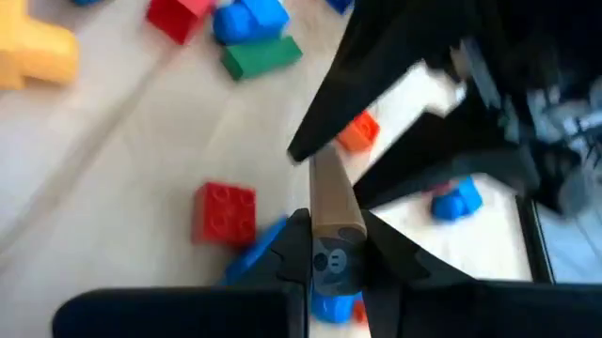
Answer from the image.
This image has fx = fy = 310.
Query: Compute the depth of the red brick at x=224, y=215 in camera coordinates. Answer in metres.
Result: I'd estimate 0.162 metres.
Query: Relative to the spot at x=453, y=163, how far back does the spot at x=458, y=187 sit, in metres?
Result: 0.185 metres, approximately.
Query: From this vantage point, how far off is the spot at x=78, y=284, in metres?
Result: I'd estimate 0.134 metres.
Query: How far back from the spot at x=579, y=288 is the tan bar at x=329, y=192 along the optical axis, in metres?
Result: Close to 0.063 metres.
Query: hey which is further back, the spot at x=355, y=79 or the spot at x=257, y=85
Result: The spot at x=257, y=85, it's more distant.
